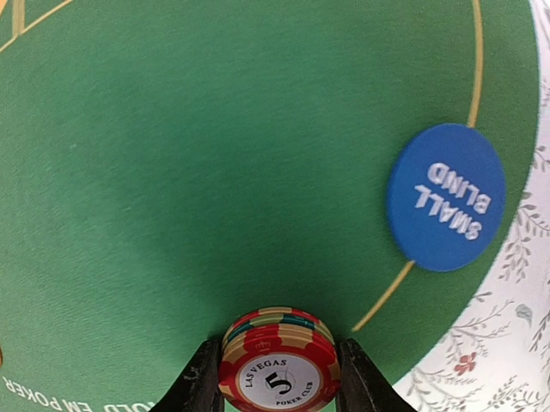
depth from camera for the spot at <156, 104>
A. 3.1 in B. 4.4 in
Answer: A
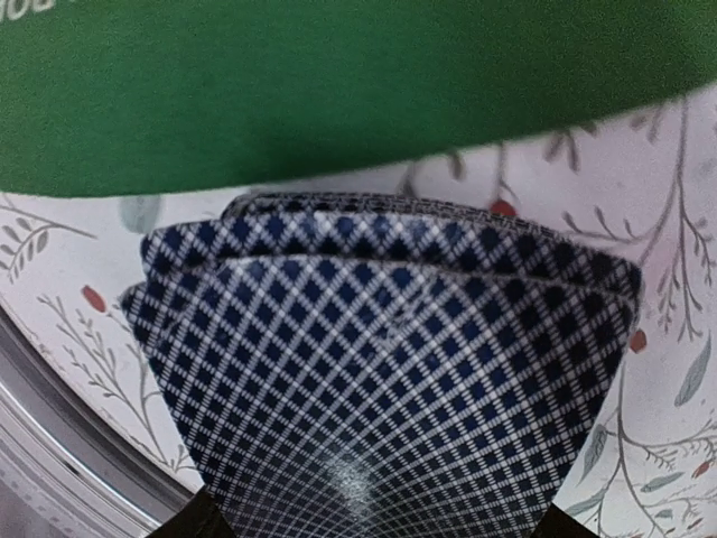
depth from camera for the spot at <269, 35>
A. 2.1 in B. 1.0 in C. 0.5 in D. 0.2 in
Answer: A
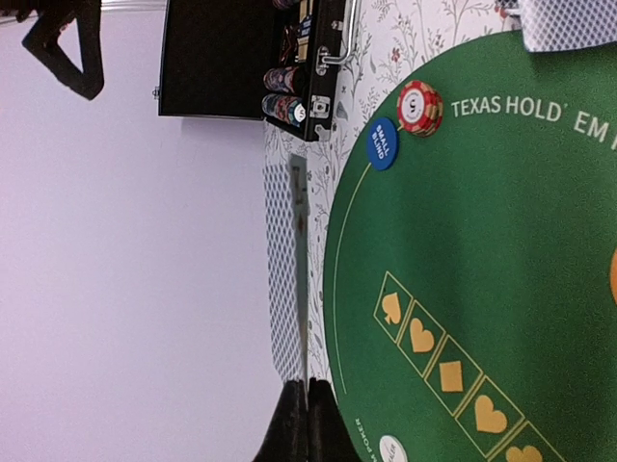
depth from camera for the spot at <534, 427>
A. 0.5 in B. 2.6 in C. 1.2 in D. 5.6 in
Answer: D
